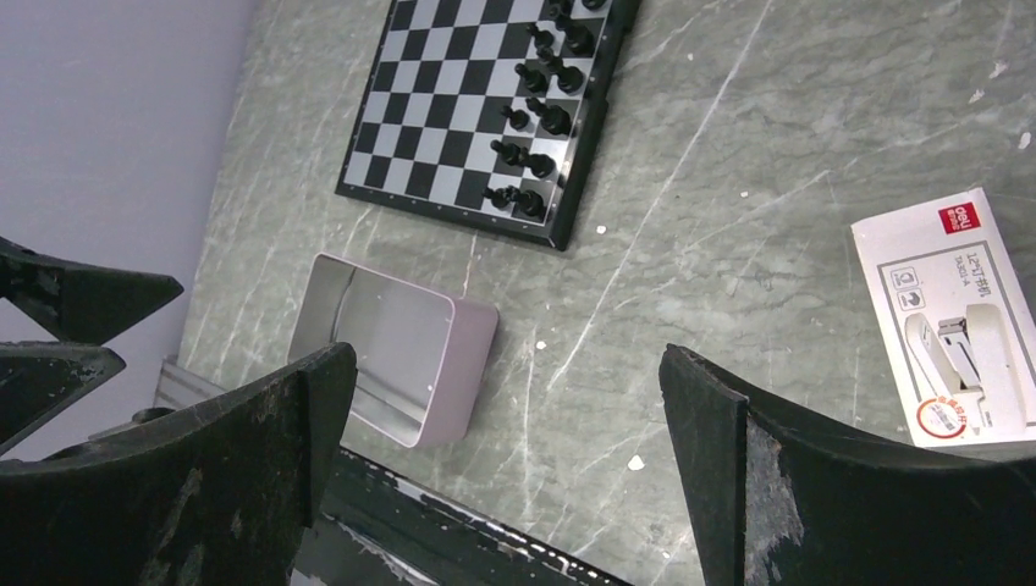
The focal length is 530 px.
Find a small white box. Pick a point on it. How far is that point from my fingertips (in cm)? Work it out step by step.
Where the fingertips would meet: at (507, 357), depth ≈ 14.9 cm
Small white box: at (954, 318), depth ≈ 23.0 cm
Ahead = object depth - fingertip depth = 23.0 - 14.9 = 8.1 cm
Right of the fingertips ≈ 19.3 cm
Down from the fingertips ≈ -0.7 cm
Total distance = √(ahead² + right² + down²) = √(8.1² + 19.3² + (-0.7)²) = 20.9 cm
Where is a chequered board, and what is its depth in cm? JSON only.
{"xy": [422, 165], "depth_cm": 47.3}
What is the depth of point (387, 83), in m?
0.52
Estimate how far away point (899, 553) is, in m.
0.06
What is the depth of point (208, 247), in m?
0.73
